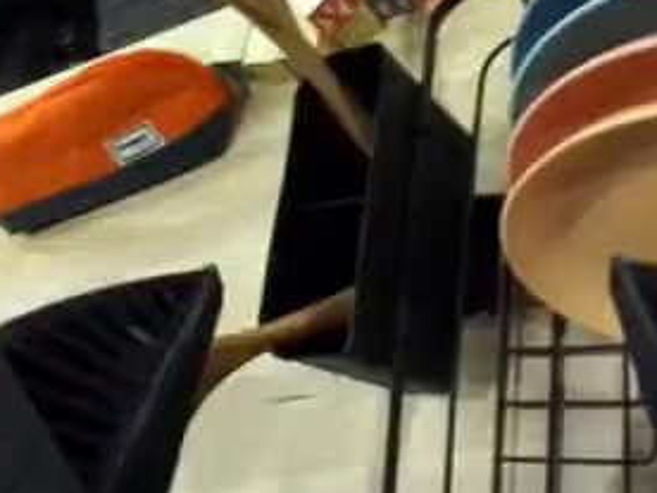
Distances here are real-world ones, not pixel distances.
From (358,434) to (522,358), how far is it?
0.10 meters

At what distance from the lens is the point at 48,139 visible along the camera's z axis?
61.1 centimetres

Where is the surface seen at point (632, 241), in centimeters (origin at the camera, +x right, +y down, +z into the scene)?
(13.4, -0.2, 37.6)

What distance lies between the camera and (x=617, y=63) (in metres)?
0.30

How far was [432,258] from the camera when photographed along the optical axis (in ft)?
1.39

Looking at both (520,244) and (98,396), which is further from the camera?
(520,244)

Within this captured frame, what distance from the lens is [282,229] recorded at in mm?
417

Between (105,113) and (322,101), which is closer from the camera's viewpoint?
(322,101)

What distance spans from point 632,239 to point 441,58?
8.98 inches

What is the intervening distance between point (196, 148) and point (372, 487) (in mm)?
271

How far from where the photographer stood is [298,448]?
0.52 metres

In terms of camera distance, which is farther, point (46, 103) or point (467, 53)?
point (46, 103)

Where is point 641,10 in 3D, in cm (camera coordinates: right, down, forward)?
(11.5, -8.7, 30.8)

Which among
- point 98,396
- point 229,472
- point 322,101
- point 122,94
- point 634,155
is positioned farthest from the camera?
point 122,94

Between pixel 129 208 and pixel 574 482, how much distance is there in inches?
15.10

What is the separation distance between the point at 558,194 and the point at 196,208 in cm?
32.6

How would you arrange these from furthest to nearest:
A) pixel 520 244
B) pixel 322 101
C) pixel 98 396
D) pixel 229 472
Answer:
pixel 229 472 → pixel 322 101 → pixel 520 244 → pixel 98 396

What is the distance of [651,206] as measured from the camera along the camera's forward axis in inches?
13.96

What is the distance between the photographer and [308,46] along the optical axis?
42.1 centimetres

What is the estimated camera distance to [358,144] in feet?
1.44

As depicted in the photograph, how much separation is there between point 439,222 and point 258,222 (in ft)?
0.61

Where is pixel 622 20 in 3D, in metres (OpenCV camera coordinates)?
(0.110, -0.084, 0.313)

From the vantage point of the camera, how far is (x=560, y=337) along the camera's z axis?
0.45m
